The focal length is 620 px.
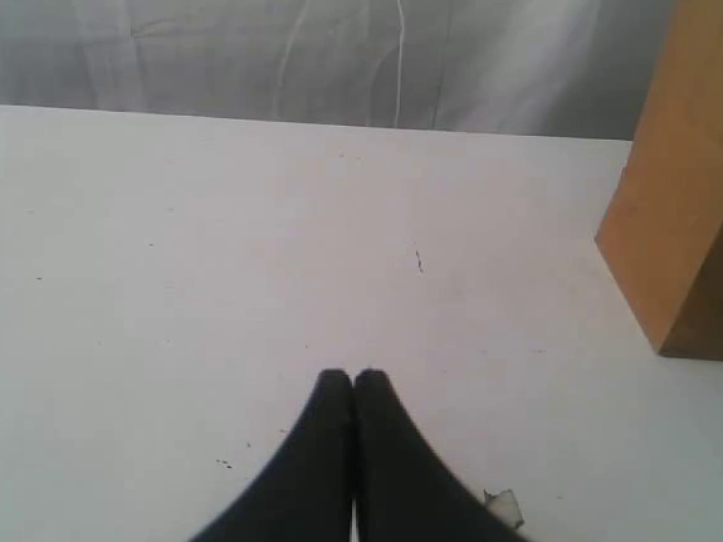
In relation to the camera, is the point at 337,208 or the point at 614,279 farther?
the point at 337,208

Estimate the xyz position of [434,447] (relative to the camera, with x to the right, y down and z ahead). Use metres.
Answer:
(0.039, 0.095, 0.342)

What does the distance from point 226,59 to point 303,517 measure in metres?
0.764

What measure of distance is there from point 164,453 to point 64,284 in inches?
6.72

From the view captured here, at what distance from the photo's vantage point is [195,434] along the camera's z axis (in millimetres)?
336

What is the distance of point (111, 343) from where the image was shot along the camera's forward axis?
0.387 m

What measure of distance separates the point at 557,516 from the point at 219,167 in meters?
0.427

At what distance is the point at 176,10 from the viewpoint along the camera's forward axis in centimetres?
72.3

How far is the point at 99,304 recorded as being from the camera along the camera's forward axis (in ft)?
1.364

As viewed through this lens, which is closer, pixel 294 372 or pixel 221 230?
pixel 294 372

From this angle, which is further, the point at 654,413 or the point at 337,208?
the point at 337,208

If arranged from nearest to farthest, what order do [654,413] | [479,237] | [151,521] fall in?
[151,521], [654,413], [479,237]

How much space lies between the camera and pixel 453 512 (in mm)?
73

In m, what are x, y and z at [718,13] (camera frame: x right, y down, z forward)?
(0.208, -0.151, 0.366)

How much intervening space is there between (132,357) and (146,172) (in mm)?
251

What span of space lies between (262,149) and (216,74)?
196 millimetres

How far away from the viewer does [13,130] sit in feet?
2.068

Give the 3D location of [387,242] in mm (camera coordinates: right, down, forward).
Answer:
(22, -24, 508)

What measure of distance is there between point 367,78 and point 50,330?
516 mm

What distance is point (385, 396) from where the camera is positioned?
10.3 centimetres

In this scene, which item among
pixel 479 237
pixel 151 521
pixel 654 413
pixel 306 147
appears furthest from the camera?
pixel 306 147

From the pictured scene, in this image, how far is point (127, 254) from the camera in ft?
1.525

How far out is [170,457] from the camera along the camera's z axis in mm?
323
